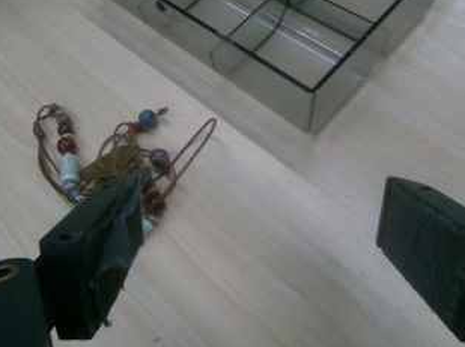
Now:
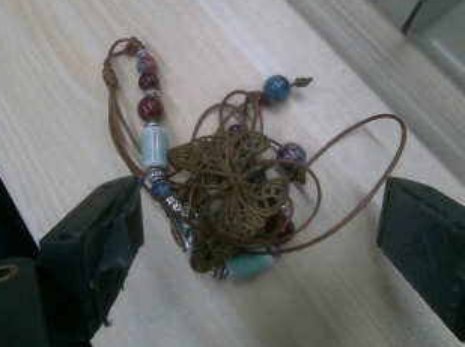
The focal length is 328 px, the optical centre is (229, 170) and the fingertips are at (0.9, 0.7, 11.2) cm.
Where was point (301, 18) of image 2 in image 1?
[163, 75]
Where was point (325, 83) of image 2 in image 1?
[181, 111]
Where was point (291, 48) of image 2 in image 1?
[158, 94]
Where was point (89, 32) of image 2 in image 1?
[25, 107]
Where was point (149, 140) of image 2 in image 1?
[64, 163]
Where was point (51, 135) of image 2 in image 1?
out of view
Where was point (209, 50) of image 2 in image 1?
[106, 104]
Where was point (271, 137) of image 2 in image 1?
[145, 148]
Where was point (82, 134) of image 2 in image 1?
[20, 173]
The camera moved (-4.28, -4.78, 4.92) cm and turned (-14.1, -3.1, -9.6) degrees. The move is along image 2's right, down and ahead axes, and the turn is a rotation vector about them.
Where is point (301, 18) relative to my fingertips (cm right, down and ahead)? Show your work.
Match in image 1: (163, 75)
Lens distortion: small
Without the rotation = (163, 75) rotated by (14.1, 3.1, 9.6) degrees = (201, -29)
Parallax in x = 201 − 301 = -100 px
Pixels from centre = 201 − 229 = -28 px
Depth = (focal length × move right − pixels from centre × move ahead) / parallax = (328 × (-4.28) − (-28) × 4.92) / (-100) = (-1403.84 − (-137.76)) / (-100) = -1266.08 / (-100) = 12.7 cm
Right of the camera = (x − centre x) × depth / focal length = (301 − 229) × 12.7 / 328 = 2.8 cm
Down from the camera = (y − centre y) × depth / focal length = (18 − 170) × 12.7 / 328 = -5.9 cm
Offset = (right, down, depth) − fingertips = (2.8, -5.9, 12.7) − (0.9, 0.7, 11.2) = (1.9, -6.6, 1.5) cm
If I closed now, would that point be between the fingertips? no
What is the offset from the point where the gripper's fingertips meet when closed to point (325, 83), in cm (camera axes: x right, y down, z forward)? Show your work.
Match in image 1: (181, 111)
Lens distortion: small
Without the rotation = (181, 111) rotated by (14.1, 3.1, 9.6) degrees = (214, 16)
Parallax in x = 214 − 325 = -111 px
Pixels from centre = 214 − 229 = -15 px
Depth = (focal length × move right − pixels from centre × move ahead) / parallax = (328 × (-4.28) − (-15) × 4.92) / (-111) = (-1403.84 − (-73.8)) / (-111) = -1330.04 / (-111) = 12.0 cm
Right of the camera = (x − centre x) × depth / focal length = (325 − 229) × 12.0 / 328 = 3.5 cm
Down from the camera = (y − centre y) × depth / focal length = (83 − 170) × 12.0 / 328 = -3.2 cm
Offset = (right, down, depth) − fingertips = (3.5, -3.2, 12.0) − (0.9, 0.7, 11.2) = (2.6, -3.9, 0.8) cm
If I closed now, would that point be between the fingertips? no
